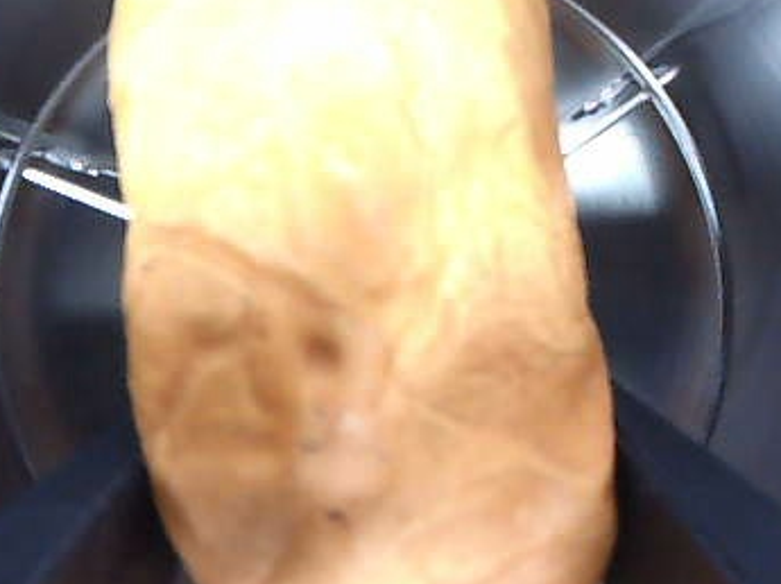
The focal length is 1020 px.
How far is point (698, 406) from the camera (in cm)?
20.3
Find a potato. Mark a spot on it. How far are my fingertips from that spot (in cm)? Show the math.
Where the fingertips would meet: at (390, 413), depth ≈ 12.3 cm
Potato: at (367, 363), depth ≈ 9.6 cm
Ahead = object depth − fingertip depth = 9.6 − 12.3 = -2.7 cm
Right of the fingertips ≈ -0.2 cm
Down from the fingertips ≈ -1.1 cm
Distance = √(ahead² + right² + down²) = √((-2.7)² + (-0.2)² + (-1.1)²) = 2.9 cm
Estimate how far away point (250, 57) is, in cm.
10.1
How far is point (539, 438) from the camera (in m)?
0.099
